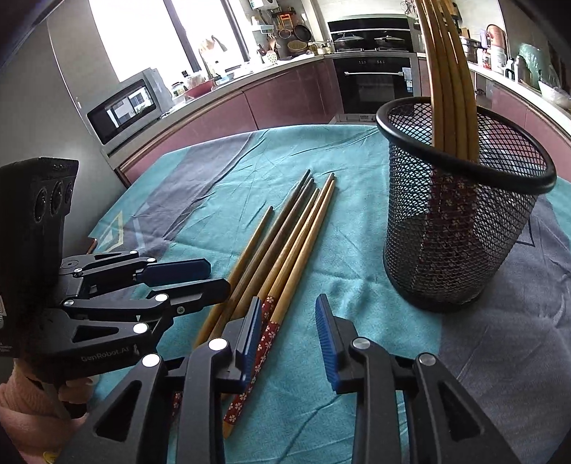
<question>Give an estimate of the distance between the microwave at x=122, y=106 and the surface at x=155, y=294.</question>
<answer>about 35 in</answer>
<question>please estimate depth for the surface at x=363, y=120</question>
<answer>about 77 in</answer>
